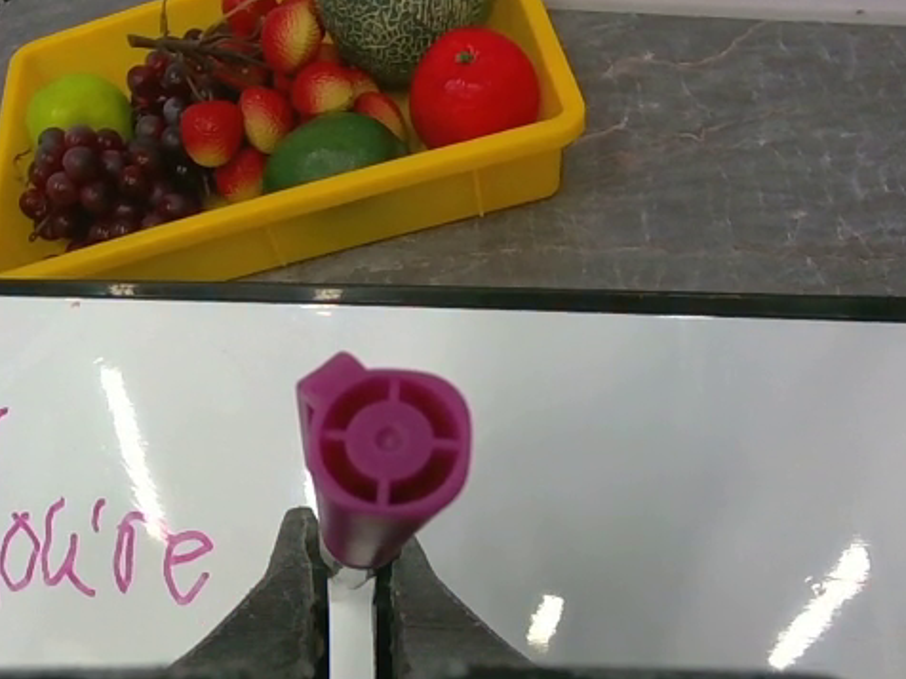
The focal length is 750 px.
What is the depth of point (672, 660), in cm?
18.6
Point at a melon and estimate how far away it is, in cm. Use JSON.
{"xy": [383, 25], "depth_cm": 44.9}
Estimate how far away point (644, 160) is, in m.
0.45
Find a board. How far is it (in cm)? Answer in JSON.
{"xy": [701, 491], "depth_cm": 17.9}
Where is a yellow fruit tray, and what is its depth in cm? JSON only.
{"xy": [421, 191], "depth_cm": 42.2}
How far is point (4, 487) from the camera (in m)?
0.25
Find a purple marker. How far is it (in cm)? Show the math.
Pixel: (383, 430)
Edges: (307, 466), (469, 449)
Apparent span = √((469 - 307)² + (466 - 449)²) = 163 px
Physical span ≈ 1.3 cm
Depth = focal length × physical span / apparent span = 750 × 1.3 / 163 = 6.0 cm
